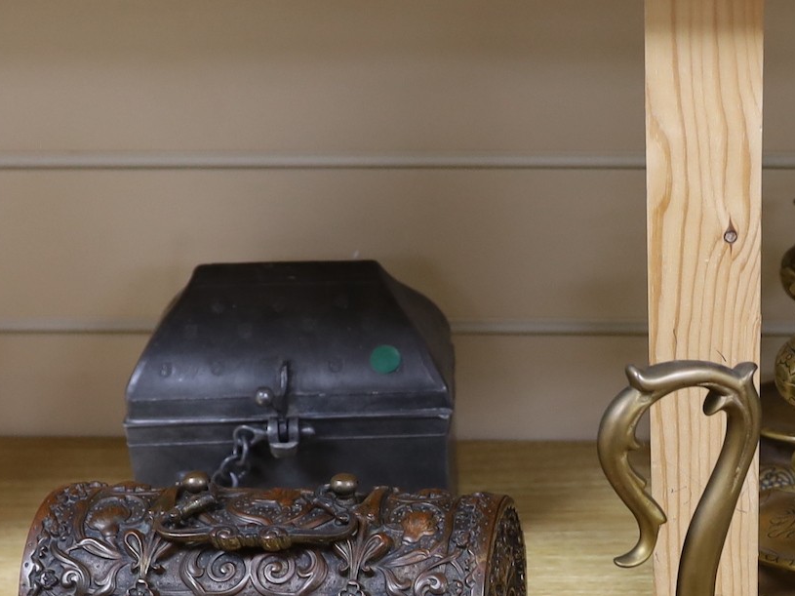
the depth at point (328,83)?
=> 109.3 centimetres
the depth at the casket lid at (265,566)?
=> 80.6 centimetres
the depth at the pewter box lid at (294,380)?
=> 96.5 centimetres
